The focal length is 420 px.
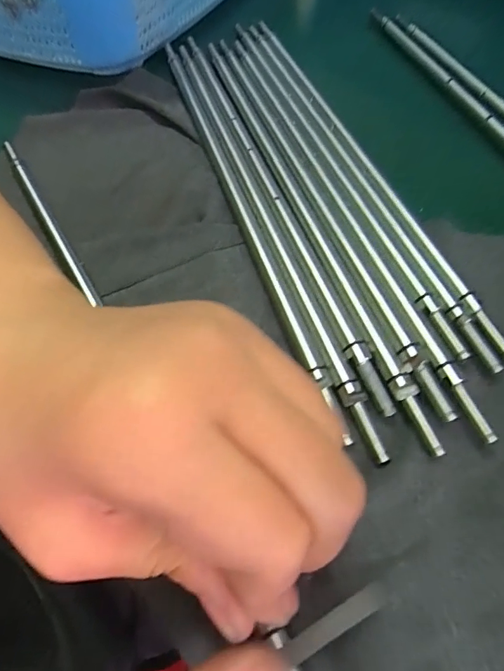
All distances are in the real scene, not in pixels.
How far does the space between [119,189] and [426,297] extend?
0.511 feet

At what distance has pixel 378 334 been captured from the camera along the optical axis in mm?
150

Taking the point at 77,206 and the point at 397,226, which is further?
the point at 77,206

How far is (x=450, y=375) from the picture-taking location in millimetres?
139

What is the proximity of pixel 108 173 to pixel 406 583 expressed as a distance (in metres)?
0.222

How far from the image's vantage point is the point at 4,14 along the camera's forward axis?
0.823 ft

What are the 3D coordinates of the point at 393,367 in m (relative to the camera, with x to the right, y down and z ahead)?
(0.047, 0.011, 0.142)

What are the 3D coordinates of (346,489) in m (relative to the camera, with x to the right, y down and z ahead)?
(0.020, 0.033, 0.090)

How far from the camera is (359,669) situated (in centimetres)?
10.3

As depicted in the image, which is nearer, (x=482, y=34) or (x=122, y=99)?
(x=122, y=99)

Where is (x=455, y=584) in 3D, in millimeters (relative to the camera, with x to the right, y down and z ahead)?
(54, 66, 112)

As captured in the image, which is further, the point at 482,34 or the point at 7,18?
the point at 482,34

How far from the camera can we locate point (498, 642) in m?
0.105

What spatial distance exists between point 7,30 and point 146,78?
3.50 inches

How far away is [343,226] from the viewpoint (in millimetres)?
174

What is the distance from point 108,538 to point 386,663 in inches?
2.89

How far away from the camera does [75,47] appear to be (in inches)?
10.31

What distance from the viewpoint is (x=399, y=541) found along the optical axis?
11.8 centimetres

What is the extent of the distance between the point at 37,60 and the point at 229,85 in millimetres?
140

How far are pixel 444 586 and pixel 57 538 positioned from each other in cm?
9.8

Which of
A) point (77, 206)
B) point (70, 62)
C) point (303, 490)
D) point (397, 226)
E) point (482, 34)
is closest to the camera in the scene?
point (303, 490)

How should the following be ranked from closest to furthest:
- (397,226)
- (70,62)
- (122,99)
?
(397,226)
(122,99)
(70,62)

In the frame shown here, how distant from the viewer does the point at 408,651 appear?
0.340 ft
